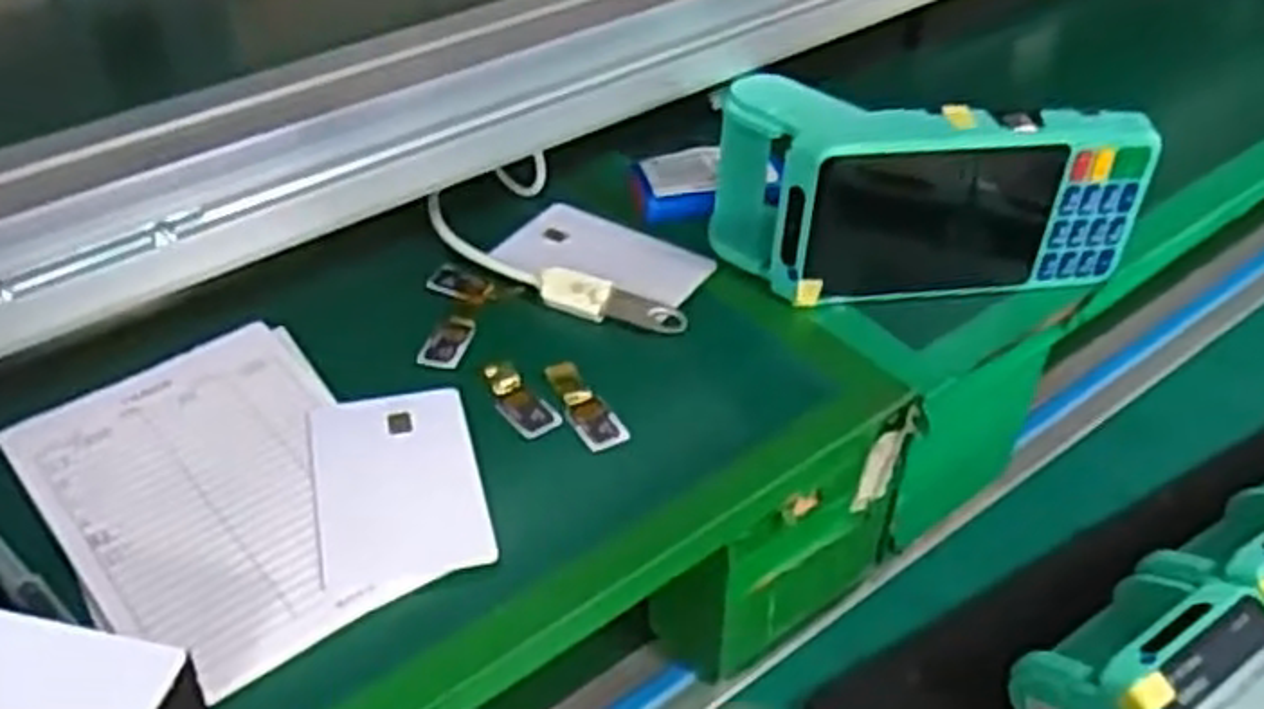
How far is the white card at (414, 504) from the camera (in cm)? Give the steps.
Opposite edges: (378, 398), (412, 578)
Actual span ≈ 6.3 cm
Span in the image = √((412 - 378)² + (578 - 398)²) = 183 px
Focal length ≈ 1160 px
Distance = focal length · actual span / span in the image = 1160 · 6.3 / 183 = 39.9 cm
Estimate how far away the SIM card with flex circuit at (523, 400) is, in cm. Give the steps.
Opposite edges: (484, 367), (548, 432)
Actual span ≈ 3.4 cm
Span in the image = √((548 - 484)² + (432 - 367)²) = 91 px
Distance = focal length · actual span / span in the image = 1160 · 3.4 / 91 = 43.3 cm
